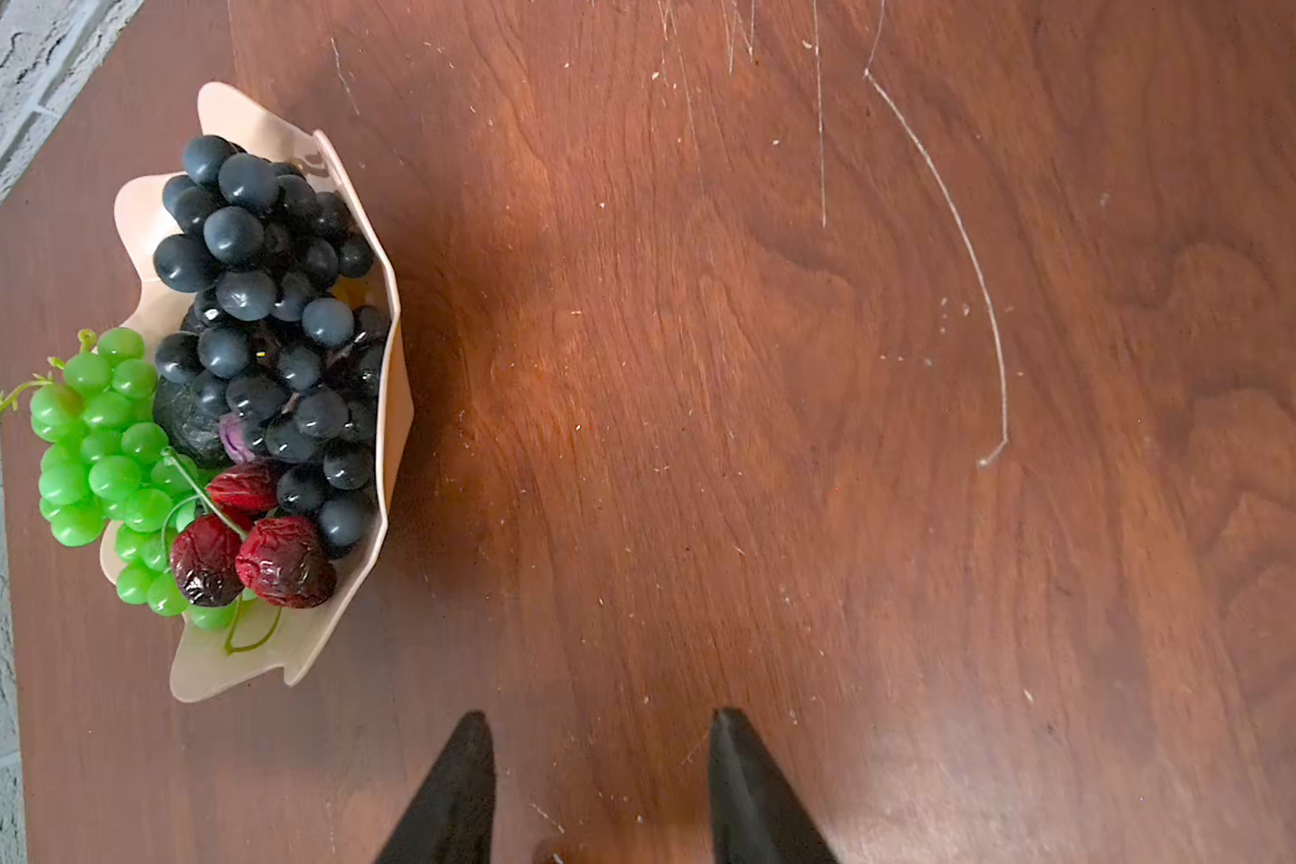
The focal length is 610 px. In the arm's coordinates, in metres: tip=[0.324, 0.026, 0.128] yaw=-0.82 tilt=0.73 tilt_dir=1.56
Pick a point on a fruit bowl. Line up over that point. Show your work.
Fruit bowl: pixel (208, 669)
Going straight down, the gripper lands at: (800, 567)
Offset right in the image ≈ -0.247 m
Offset up in the image ≈ -0.062 m
Image right, in the arm's axes = (cos(yaw), sin(yaw)) = (cos(-0.82), sin(-0.82)) = (0.682, -0.731)
Image up, in the arm's axes = (-sin(yaw), cos(yaw)) = (0.731, 0.682)
Move = offset right * image right + offset up * image up = -0.247 * (0.682, -0.731) + (-0.062) * (0.731, 0.682) = (-0.214, 0.138) m
New position = tip + move = (0.324, 0.026) + (-0.214, 0.138) = (0.110, 0.164) m
Distance to move = sqrt((-0.214)^2 + 0.138^2) = 0.255 m
Lined up before the move (within 0.02 m)? 0.255 >= 0.02, so no
